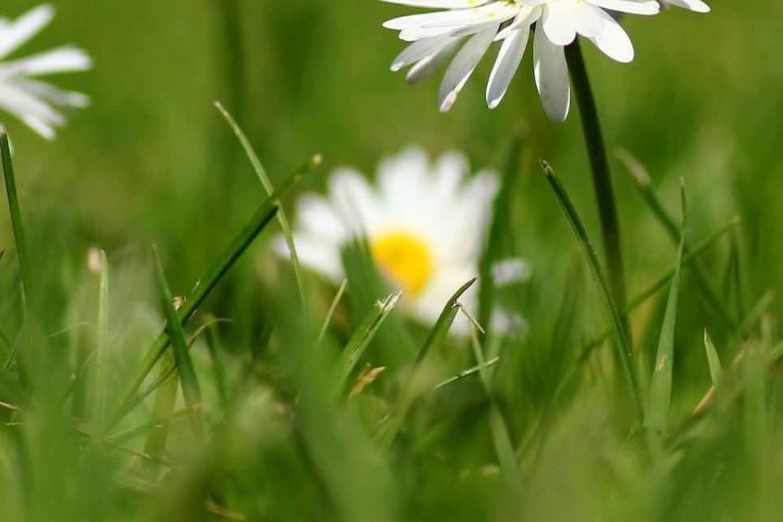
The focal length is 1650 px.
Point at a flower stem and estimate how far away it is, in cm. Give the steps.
Position in the image: (598, 168)
Opposite edges: (576, 41), (620, 302)
Span in pixels = sqrt((620 - 576)**2 + (302 - 41)**2) = 265 px
Actual span ~ 1.9 cm
Depth = focal length * actual span / span in pixels = 1650 * 1.9 / 265 = 11.8 cm
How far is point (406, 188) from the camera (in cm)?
15.5
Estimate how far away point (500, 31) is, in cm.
11.5
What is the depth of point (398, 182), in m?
0.16
